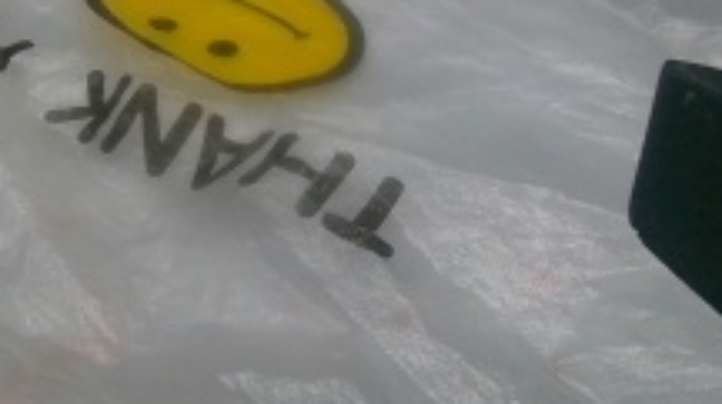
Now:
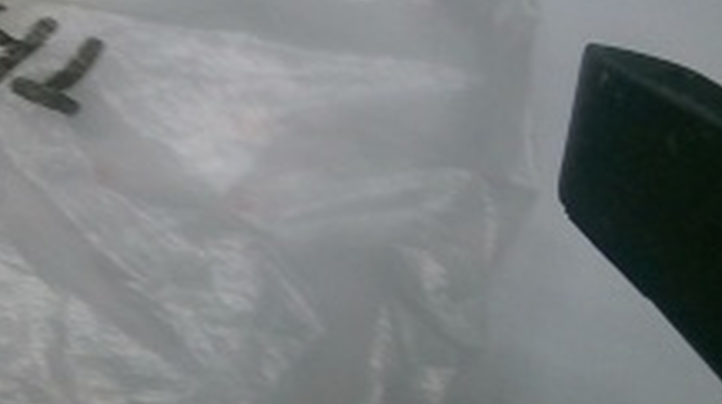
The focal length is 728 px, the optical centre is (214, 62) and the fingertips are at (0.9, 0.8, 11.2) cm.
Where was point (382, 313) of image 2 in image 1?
out of view
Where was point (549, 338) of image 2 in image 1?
out of view
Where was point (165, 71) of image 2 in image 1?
[469, 219]
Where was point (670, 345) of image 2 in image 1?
out of view
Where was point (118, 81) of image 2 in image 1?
[423, 225]
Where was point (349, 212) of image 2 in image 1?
[699, 400]
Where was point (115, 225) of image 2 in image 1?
[453, 383]
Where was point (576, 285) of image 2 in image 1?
out of view
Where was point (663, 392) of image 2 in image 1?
out of view
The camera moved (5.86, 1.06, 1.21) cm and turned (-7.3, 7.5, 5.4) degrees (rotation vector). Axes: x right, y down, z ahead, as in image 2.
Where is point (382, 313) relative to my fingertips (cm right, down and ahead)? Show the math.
In image 1: out of view, so can't triangulate
Depth ~ 15.3 cm
Right of the camera = (x - centre x) * depth / focal length = (382 - 214) * 15.3 / 728 = 3.5 cm
Down from the camera = (y - centre y) * depth / focal length = (313 - 62) * 15.3 / 728 = 5.3 cm
Offset = (right, down, depth) - fingertips = (3.5, 5.3, 15.3) - (0.9, 0.8, 11.2) = (2.6, 4.5, 4.1) cm
Would closing now pinch that exact spot? no
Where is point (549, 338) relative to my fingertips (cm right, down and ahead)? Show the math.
In image 1: out of view, so can't triangulate
Depth ~ 14.7 cm
Right of the camera = (x - centre x) * depth / focal length = (549 - 214) * 14.7 / 728 = 6.8 cm
Down from the camera = (y - centre y) * depth / focal length = (338 - 62) * 14.7 / 728 = 5.6 cm
Offset = (right, down, depth) - fingertips = (6.8, 5.6, 14.7) - (0.9, 0.8, 11.2) = (5.9, 4.8, 3.5) cm
Would closing now pinch that exact spot? no
